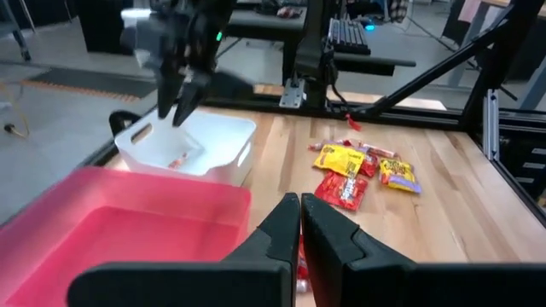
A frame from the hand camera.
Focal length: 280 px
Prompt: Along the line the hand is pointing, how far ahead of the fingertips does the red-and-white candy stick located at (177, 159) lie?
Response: Roughly 14.7 inches ahead of the tips.

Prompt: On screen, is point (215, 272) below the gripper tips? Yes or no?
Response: Yes.

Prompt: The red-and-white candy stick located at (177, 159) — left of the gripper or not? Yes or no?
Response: yes

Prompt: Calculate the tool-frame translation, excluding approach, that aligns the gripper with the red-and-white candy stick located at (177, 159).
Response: It's 7.5 inches left and 4.8 inches down in the gripper's frame.

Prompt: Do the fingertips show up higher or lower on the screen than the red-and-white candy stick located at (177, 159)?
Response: The fingertips are lower in the picture.

